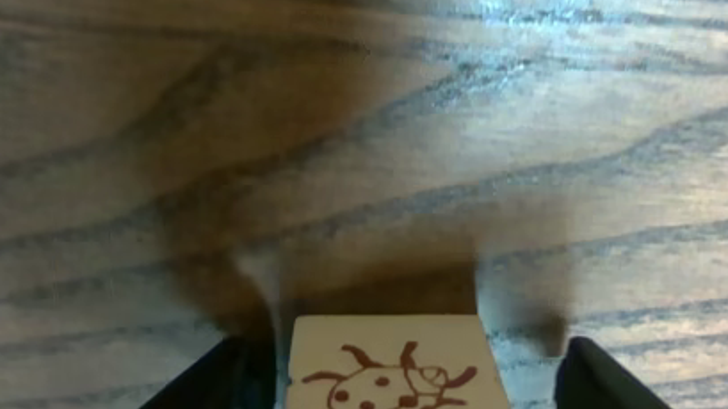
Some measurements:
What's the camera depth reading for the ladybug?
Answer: 3.1 inches.
